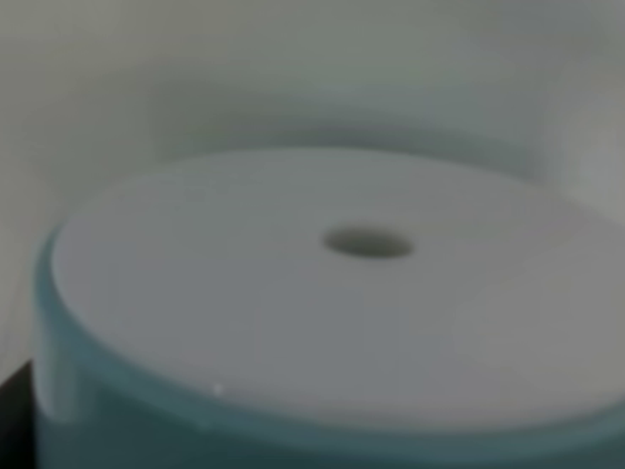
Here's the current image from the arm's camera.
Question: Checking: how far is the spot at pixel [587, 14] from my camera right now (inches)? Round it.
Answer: 5

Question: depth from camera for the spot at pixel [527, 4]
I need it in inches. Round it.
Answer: 5

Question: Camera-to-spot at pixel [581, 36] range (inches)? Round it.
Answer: 5

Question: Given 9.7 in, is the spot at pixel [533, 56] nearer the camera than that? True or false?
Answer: true

